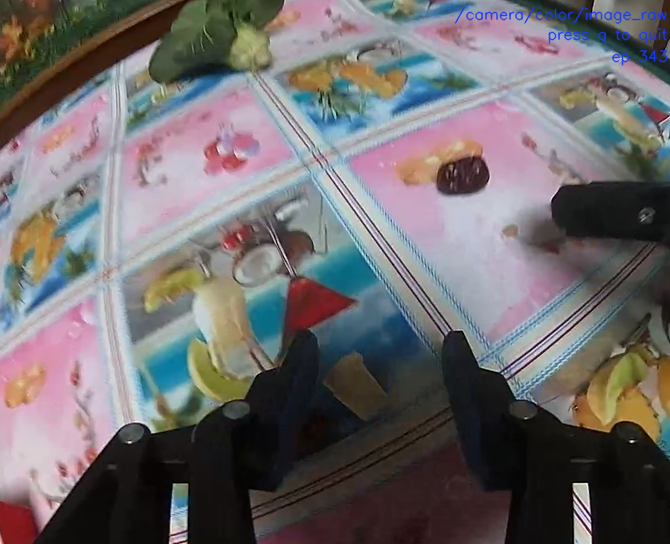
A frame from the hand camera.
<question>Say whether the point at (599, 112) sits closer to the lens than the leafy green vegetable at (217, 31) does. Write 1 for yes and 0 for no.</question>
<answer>1</answer>
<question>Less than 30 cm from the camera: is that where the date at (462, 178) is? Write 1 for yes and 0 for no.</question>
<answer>1</answer>
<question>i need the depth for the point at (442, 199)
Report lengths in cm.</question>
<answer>Roughly 17.4 cm</answer>
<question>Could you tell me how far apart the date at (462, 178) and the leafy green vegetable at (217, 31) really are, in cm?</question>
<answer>Roughly 25.6 cm</answer>
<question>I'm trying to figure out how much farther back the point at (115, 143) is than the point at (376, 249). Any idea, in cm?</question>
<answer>Roughly 11.3 cm</answer>
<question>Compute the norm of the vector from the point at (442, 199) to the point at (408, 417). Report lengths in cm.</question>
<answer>Roughly 10.5 cm</answer>
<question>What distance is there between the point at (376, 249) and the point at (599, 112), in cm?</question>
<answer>Roughly 19.7 cm</answer>
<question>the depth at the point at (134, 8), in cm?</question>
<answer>Roughly 79.9 cm</answer>
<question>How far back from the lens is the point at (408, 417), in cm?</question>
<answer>Roughly 12.5 cm</answer>
